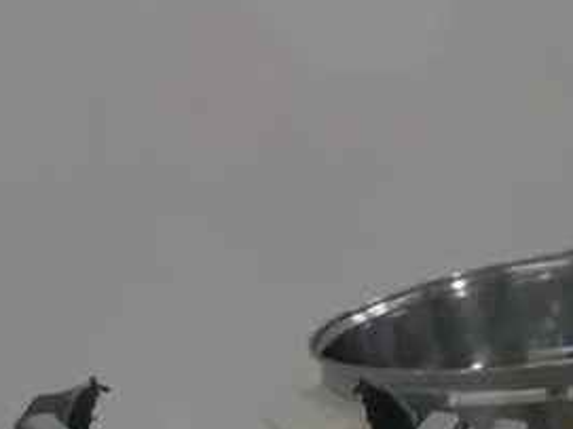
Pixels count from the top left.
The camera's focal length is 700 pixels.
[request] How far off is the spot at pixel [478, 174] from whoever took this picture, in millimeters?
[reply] 769 millimeters, roughly.
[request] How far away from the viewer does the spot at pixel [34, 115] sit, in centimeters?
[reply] 64.7 centimeters or so.
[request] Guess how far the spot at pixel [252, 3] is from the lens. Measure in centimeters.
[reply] I'd estimate 70.4 centimeters.
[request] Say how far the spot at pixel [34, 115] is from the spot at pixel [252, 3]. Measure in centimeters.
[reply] They're about 24.3 centimeters apart.
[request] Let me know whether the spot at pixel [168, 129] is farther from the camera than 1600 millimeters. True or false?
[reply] false
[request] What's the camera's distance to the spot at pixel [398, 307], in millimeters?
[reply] 529 millimeters from the camera.
